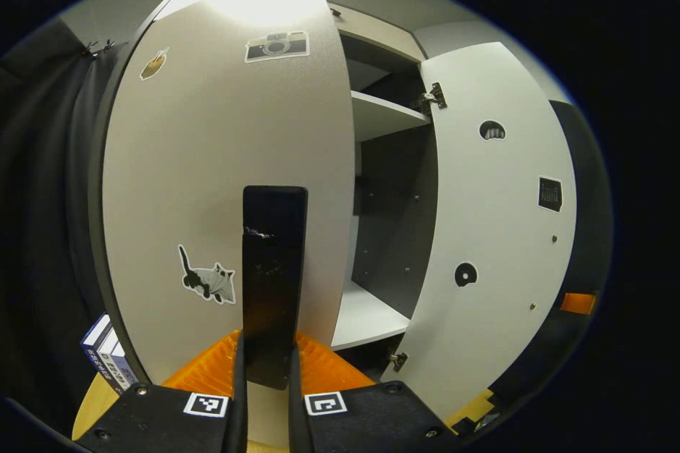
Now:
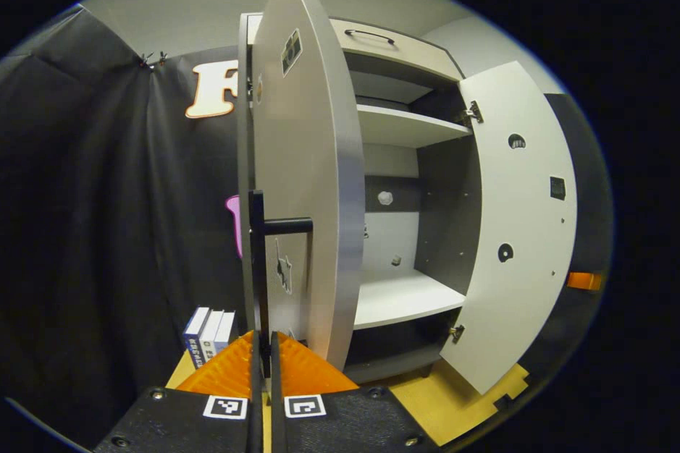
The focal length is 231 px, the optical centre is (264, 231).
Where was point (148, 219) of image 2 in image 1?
[66, 220]
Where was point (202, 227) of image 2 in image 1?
hidden
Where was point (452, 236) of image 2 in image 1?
[395, 246]
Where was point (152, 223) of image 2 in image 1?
[69, 224]
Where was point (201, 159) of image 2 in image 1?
hidden
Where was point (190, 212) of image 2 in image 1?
hidden
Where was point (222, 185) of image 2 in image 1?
hidden
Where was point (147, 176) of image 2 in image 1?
[66, 172]
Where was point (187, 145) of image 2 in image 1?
hidden
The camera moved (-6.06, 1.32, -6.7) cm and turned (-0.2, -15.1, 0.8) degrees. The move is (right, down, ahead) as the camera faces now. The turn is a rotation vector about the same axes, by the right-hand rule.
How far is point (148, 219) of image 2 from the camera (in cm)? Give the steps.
Same point in image 1: (66, 220)
Lens distortion: too large to triangulate
Depth by eye ≈ 74.6 cm
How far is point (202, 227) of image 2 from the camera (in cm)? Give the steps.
Same point in image 1: hidden, so can't triangulate
Depth by eye ≈ 73.4 cm
